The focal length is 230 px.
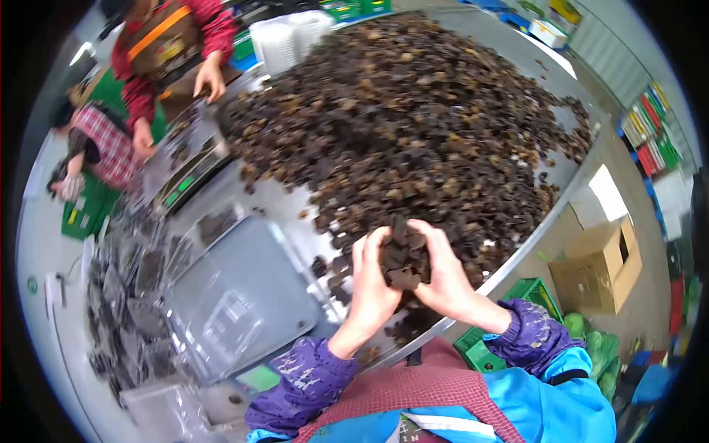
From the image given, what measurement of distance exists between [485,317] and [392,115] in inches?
16.94

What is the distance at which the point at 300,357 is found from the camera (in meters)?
0.249

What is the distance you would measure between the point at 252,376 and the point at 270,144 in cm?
56.7

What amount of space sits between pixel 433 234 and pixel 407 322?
25.9 cm

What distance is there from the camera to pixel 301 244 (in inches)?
20.16

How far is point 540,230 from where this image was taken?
1.432 feet

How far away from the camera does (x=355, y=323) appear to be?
0.264 m

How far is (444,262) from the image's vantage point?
0.888 ft

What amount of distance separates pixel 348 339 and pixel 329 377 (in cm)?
5.6

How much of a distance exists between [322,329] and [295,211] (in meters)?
0.292

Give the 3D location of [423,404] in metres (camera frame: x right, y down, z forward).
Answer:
(0.070, 0.201, 0.192)

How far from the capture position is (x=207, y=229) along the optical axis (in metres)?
0.504

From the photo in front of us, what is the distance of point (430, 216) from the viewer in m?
0.444

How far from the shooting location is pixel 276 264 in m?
0.401

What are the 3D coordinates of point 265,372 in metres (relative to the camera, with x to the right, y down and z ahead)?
(-0.193, 0.294, 0.359)

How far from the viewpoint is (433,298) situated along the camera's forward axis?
0.270 metres

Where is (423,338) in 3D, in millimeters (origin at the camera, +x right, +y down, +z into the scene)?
(127, 228, 410)

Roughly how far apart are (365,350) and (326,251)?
0.233 metres
